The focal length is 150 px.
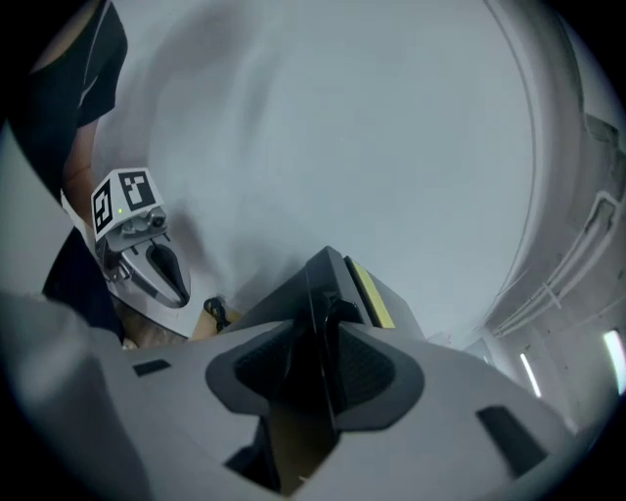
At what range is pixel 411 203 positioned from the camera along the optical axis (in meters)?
0.334

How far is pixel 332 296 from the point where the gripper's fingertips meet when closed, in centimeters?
2.6

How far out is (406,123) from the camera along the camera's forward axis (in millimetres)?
223

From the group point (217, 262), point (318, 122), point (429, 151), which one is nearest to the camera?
point (318, 122)

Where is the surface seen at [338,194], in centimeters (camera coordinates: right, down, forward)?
(5.3, -12.1, 31.1)

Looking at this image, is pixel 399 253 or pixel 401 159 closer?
pixel 401 159

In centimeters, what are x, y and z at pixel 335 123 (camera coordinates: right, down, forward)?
(4.0, -23.5, 22.7)

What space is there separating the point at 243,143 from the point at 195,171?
125 mm

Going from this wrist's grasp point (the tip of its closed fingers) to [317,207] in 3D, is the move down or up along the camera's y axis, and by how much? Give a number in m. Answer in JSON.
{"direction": "up", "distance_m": 0.146}

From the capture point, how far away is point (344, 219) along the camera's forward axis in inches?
13.73

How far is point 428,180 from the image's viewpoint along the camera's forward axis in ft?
0.981

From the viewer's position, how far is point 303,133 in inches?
9.21

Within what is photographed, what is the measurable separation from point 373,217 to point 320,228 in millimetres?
136

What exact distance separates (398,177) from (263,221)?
0.331 meters

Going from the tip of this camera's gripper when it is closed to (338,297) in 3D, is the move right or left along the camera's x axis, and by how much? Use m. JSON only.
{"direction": "right", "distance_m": 0.025}

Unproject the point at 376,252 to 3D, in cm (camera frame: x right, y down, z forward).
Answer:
(18.3, 1.1, 42.2)

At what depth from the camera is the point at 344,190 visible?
30.7cm

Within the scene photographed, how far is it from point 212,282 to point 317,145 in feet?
1.630

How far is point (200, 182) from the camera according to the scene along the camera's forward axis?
259mm

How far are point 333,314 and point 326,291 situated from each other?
19 millimetres

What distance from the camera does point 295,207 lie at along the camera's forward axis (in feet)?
1.054

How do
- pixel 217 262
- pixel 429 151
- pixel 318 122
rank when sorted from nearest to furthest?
pixel 318 122 < pixel 429 151 < pixel 217 262

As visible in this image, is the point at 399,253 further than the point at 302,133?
Yes

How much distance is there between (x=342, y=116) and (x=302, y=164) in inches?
4.77

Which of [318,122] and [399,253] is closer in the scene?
[318,122]

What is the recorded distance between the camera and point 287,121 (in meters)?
0.218

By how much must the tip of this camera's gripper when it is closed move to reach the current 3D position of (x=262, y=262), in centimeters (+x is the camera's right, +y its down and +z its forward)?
(-14.1, -1.5, 30.1)
